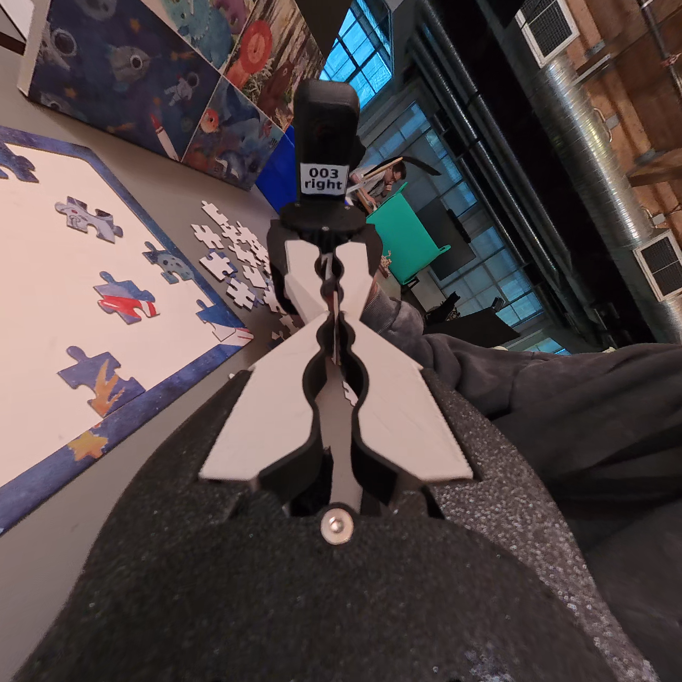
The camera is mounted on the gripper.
Question: what is distance of the picture-covered puzzle box at (129, 74) to the camera
Report lengths in cm. Digits only.
Answer: 26.1

Question: Of point (368, 243) and point (623, 290), which is a longer way from the camera?
Answer: point (623, 290)

Question: Compute the depth of the puzzle tray at (40, 236) in camera coordinates. Report lengths in cm. Digits only.
Answer: 17.6

Question: If you measured from the camera, how much farther would point (513, 123) be than point (209, 12), in cm? Digits only.
Answer: 378.9

Question: Measure the straight-line distance from the puzzle tray at (40, 236) to point (96, 32). Report lengths in cm. Digits only.
Answer: 18.7

Question: Tell me the distance from the viewpoint to point (49, 53). Report lengths in cm. Digits only.
Answer: 21.6

Question: In the actual world, the picture-covered puzzle box at (129, 74) is how far from point (209, 12), in cm? Digits only.
Answer: 9.8

